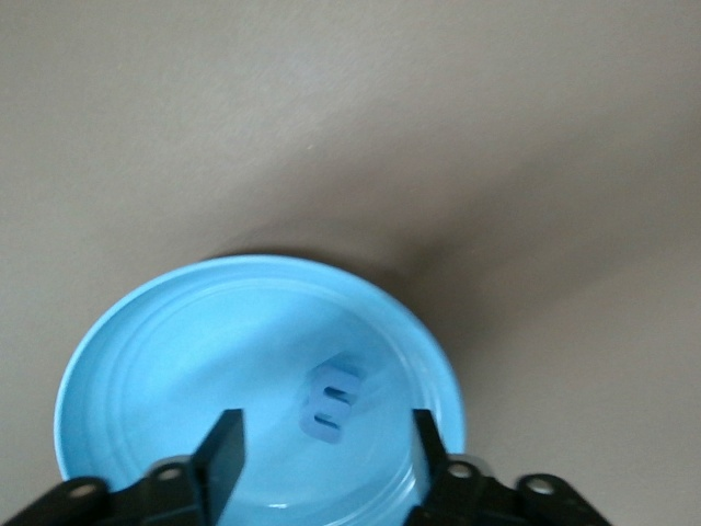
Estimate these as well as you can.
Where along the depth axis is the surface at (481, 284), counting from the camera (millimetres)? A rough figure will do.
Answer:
around 214mm
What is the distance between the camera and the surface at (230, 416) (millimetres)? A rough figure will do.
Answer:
around 150mm
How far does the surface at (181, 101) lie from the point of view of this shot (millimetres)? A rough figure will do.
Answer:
around 185mm
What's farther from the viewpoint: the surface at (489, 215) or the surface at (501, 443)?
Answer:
the surface at (501, 443)
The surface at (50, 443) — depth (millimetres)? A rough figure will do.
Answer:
around 226mm
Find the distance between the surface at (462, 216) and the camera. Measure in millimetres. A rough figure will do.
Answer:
around 205mm
